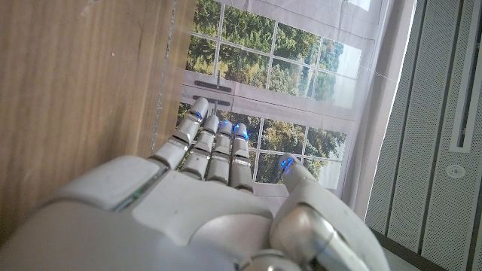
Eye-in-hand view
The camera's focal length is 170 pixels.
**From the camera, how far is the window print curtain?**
The distance from the camera to the window print curtain comes out to 65.3 cm.

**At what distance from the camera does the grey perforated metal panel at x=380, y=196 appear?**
The grey perforated metal panel at x=380, y=196 is at a depth of 132.3 cm.

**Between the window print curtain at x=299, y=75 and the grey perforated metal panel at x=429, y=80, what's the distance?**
The segment joining the window print curtain at x=299, y=75 and the grey perforated metal panel at x=429, y=80 has a length of 117.8 cm.

